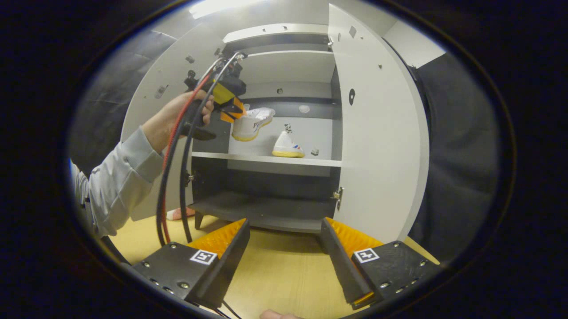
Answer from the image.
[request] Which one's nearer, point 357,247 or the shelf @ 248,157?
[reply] point 357,247
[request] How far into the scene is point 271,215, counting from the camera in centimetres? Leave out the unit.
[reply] 40.2
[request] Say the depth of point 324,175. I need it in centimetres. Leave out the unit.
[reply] 59.5
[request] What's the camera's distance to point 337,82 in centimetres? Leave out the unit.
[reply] 41.8
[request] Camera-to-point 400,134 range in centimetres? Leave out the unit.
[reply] 10.8
